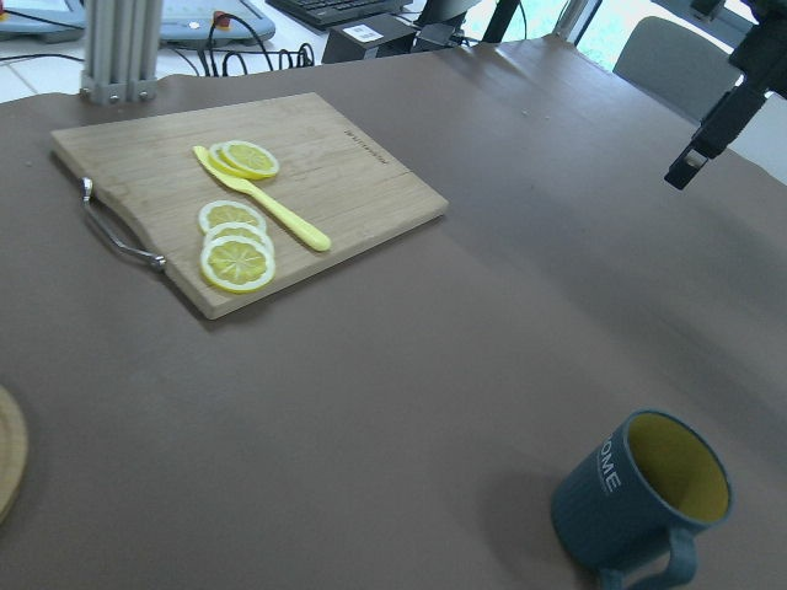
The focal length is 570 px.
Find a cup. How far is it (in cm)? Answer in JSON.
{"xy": [635, 504], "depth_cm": 36.0}
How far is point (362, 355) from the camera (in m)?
0.475
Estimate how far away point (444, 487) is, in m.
0.414
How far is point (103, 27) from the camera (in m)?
0.530
